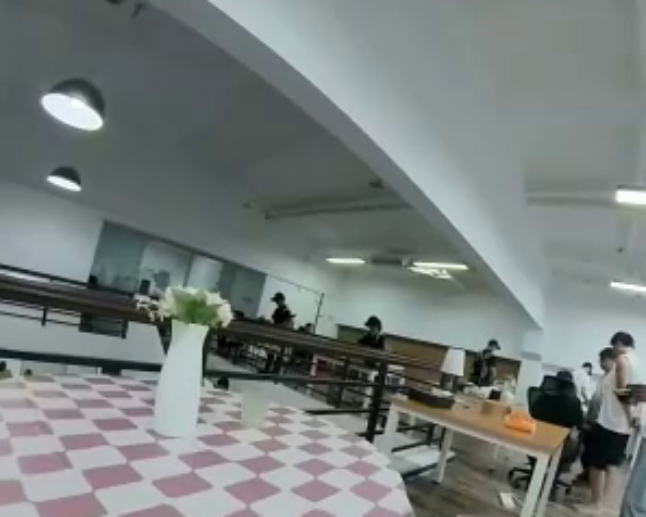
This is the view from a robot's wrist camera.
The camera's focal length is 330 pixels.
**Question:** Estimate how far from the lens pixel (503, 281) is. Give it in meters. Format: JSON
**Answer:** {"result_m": 3.56}

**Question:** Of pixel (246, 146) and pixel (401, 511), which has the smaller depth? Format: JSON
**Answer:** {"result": "pixel (401, 511)"}

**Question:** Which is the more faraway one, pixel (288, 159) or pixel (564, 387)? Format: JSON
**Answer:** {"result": "pixel (288, 159)"}

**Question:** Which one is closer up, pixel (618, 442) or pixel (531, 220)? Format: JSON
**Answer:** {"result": "pixel (618, 442)"}

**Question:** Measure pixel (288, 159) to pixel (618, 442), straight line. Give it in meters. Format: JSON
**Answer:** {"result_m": 5.34}

